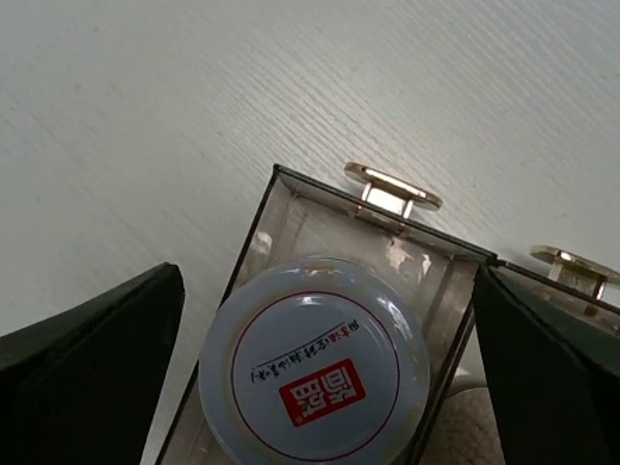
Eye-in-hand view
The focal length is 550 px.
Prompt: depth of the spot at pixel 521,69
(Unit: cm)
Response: 24.0 cm.

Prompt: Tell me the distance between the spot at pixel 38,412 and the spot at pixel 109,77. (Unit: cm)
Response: Around 19.8 cm, point to point.

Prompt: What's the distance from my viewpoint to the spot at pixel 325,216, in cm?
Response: I'd estimate 24.2 cm.

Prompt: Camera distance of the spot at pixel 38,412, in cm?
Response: 8.5 cm from the camera.

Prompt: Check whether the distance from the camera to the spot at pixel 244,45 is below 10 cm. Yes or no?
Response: no

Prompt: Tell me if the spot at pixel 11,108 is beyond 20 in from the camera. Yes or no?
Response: no

